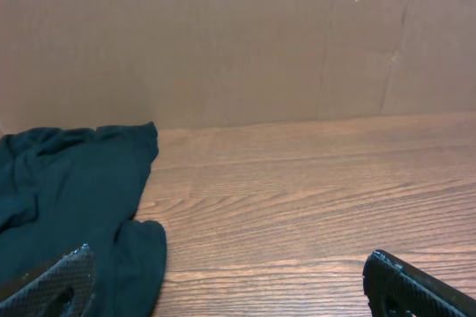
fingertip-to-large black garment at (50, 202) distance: 14.1 in
